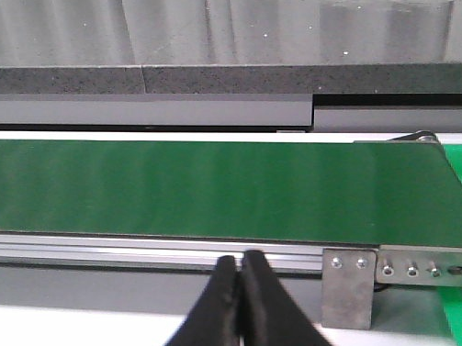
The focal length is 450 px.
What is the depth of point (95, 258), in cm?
31.6
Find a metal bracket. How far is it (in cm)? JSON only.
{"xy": [348, 268], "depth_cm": 28.4}
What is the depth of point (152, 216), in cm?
32.4
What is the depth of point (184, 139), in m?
0.584
